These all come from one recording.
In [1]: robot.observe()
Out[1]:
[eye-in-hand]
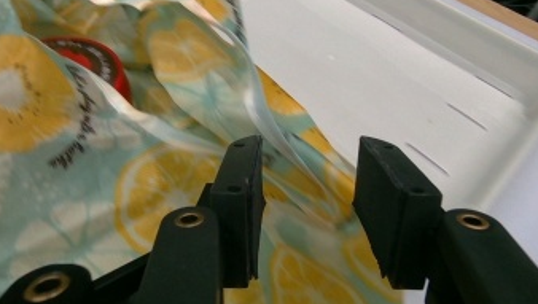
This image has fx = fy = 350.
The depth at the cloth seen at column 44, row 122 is 140 mm.
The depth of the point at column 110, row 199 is 157 mm.
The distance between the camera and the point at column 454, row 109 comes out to 273 mm.
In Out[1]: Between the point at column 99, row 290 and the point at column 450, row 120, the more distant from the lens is the point at column 450, row 120.
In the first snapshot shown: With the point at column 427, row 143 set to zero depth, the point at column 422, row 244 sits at -173 mm.
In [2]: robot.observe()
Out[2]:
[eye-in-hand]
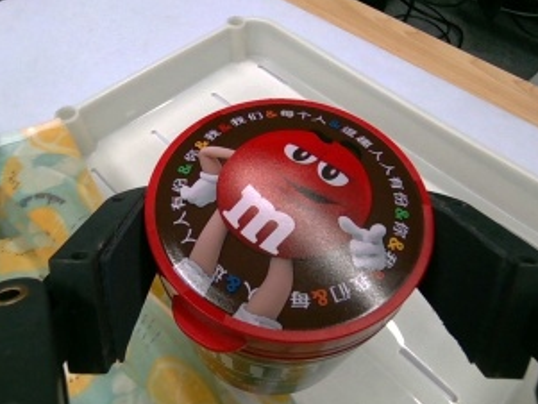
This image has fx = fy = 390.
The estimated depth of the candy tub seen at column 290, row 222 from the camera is 85 mm.
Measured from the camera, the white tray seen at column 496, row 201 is 273 mm away.
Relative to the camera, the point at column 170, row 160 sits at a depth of 93 mm.
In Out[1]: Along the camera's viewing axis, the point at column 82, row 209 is 153 mm out.
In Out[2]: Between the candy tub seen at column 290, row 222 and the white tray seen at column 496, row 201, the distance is 241 mm.
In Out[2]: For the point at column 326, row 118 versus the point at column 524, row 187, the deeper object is the point at column 524, row 187.
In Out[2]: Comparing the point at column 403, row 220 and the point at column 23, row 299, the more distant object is the point at column 403, row 220.
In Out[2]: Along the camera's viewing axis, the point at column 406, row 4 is 1674 mm out.
